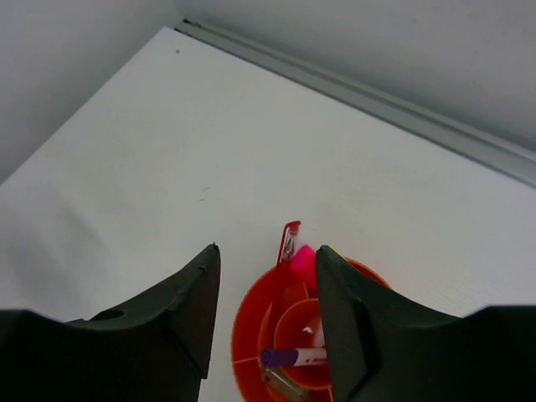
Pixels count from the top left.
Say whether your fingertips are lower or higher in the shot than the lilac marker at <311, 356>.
Higher.
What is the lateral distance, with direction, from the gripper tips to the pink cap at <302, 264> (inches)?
1 in to the right.
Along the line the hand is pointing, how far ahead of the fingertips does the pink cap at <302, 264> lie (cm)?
7 cm.
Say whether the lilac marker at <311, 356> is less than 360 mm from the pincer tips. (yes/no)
Yes.
